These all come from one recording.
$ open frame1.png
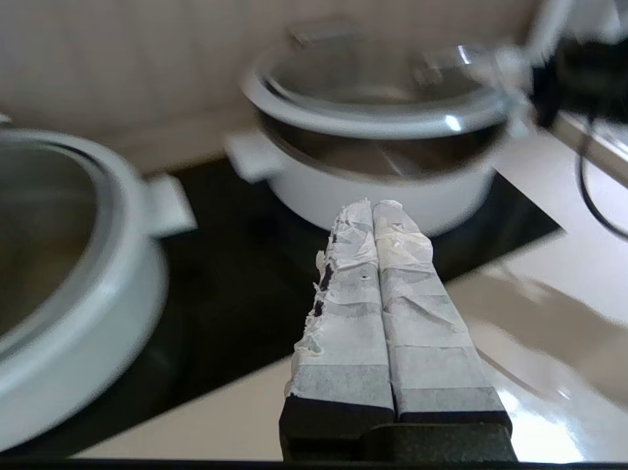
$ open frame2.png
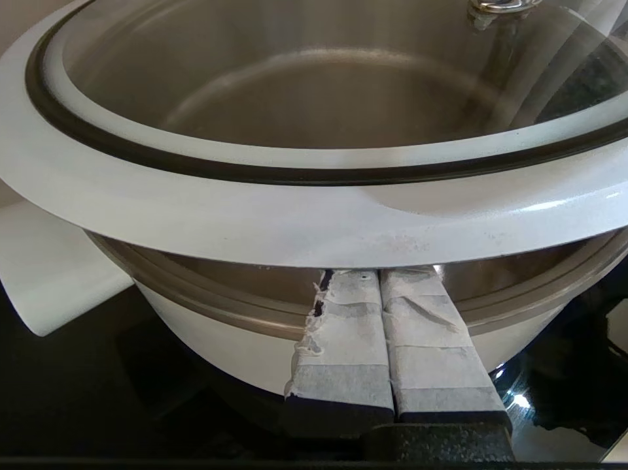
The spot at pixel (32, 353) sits 271 millimetres from the camera.
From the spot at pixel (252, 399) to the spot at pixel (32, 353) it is 144 millimetres.
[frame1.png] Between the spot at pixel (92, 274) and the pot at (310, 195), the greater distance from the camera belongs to the pot at (310, 195).
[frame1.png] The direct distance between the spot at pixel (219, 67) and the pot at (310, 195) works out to 292 millimetres.
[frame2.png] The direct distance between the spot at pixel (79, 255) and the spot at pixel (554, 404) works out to 261 millimetres.
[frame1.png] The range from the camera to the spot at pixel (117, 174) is 464 millimetres.
